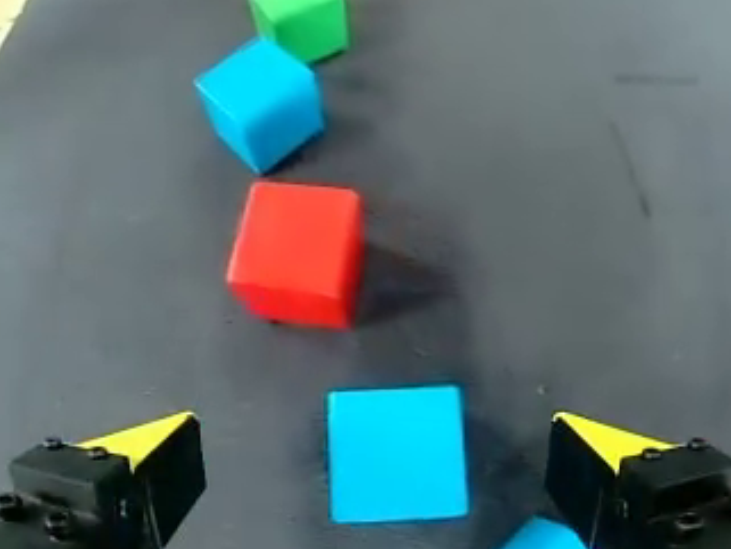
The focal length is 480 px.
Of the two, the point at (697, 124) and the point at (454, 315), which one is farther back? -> The point at (697, 124).
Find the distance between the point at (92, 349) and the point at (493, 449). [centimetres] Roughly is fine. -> 13 cm.
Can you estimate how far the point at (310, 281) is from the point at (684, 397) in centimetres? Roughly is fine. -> 12 cm.
